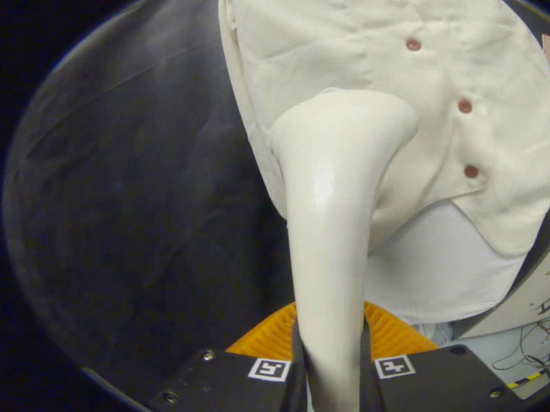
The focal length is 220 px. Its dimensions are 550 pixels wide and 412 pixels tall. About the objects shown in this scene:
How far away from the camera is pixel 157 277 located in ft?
1.473

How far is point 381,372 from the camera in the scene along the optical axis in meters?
0.050

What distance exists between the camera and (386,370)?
5.1 centimetres

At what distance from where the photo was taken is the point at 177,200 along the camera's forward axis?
44.2 cm

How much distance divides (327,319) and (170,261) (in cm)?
46.9

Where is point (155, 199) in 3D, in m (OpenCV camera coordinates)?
(-0.254, -0.019, 0.420)

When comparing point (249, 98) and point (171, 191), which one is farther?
point (171, 191)

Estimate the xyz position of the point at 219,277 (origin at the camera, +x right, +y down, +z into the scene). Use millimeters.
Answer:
(-149, 199, 525)

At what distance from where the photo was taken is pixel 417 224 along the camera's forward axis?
20.9 centimetres

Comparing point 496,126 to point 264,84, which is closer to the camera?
point 496,126

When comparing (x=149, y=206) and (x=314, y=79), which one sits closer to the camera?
(x=314, y=79)

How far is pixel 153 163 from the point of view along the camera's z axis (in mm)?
398

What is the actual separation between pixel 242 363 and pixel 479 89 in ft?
0.878

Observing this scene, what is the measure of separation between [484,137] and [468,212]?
0.308 ft

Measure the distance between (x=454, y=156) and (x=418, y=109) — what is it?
0.063m

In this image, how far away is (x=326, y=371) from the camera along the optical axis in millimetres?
81

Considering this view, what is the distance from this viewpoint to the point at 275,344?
0.089m
